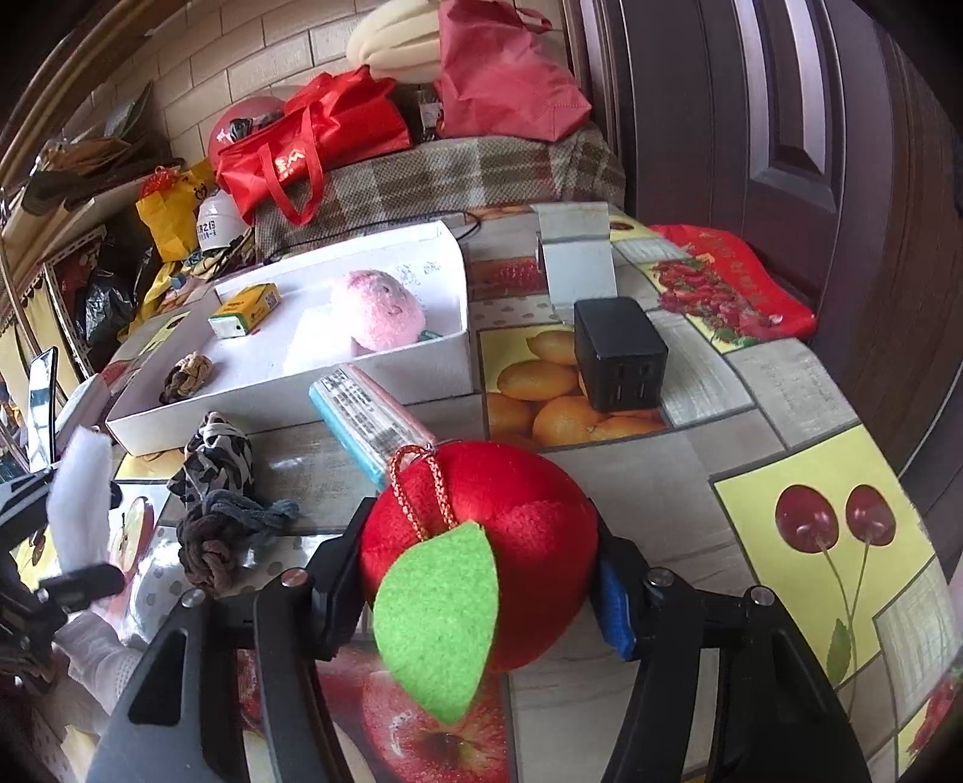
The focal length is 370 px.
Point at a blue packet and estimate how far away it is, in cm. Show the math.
Location: (367, 415)
Opposite edges: (340, 443), (390, 395)
Size in the image = √((390 − 340)² + (443 − 395)²) = 69 px
Physical size ≈ 2.7 cm
Depth = focal length × physical size ÷ size in the image = 370 × 2.7 ÷ 69 = 14.5 cm
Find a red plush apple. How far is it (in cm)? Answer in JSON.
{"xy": [512, 530], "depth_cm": 7.9}
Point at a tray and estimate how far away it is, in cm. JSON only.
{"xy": [300, 397], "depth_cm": 19.6}
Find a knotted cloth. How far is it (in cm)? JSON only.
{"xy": [186, 374], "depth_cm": 24.3}
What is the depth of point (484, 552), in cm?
6.9
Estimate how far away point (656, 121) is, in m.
0.46
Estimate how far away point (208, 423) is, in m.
0.17
